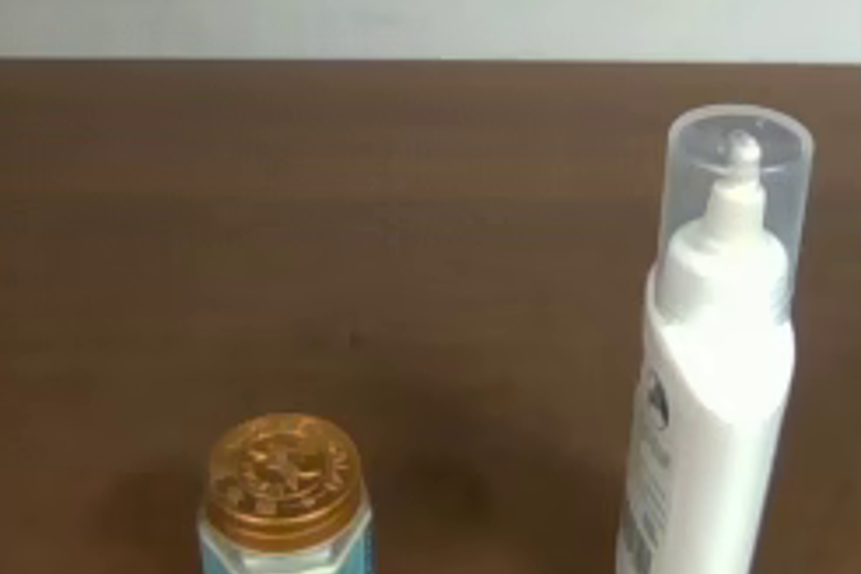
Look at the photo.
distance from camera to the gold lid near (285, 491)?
I'd say 0.273 meters.
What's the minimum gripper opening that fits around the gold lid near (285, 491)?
Around 0.038 meters, I'd say.
